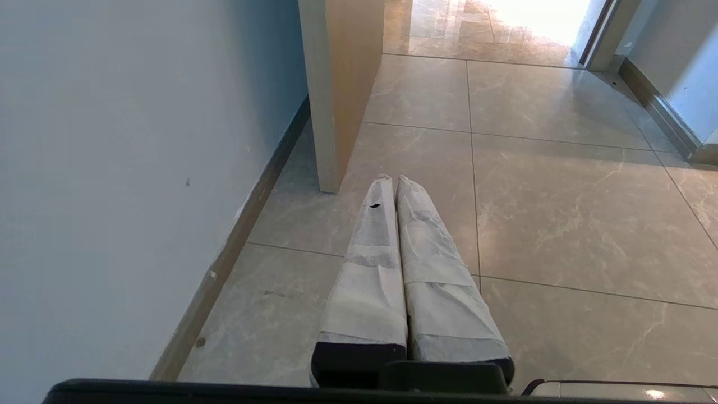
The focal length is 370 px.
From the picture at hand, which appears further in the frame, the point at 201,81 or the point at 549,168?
the point at 549,168

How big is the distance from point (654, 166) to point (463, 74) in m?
0.804

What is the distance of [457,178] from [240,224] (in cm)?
64.9

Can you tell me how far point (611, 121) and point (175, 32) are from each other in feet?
4.778

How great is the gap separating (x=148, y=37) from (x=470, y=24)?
1.950 metres

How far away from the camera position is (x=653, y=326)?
78.8cm

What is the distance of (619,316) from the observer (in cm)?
80.5

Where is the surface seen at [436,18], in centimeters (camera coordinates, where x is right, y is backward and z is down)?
(45.2, -211.5, -110.1)

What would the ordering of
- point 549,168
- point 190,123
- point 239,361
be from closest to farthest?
point 190,123 → point 239,361 → point 549,168

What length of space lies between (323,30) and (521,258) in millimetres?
705

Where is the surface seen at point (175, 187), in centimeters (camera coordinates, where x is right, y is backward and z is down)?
(-33.1, -66.1, -3.8)

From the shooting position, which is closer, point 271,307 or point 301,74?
point 271,307

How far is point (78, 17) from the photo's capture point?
1.413 feet

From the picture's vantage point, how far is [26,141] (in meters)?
0.392

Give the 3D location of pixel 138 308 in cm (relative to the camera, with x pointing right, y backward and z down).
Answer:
(-36.3, -60.0, 16.5)

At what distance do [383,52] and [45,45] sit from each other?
157.5 centimetres

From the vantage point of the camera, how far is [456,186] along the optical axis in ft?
3.629

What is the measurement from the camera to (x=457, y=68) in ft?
5.469

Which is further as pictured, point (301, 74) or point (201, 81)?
point (301, 74)

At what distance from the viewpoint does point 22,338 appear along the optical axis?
1.366 ft

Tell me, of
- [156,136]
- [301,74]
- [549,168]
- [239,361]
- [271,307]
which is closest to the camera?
[156,136]

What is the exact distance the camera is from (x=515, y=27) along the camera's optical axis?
2.015 meters

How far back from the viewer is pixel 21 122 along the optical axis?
0.384 meters
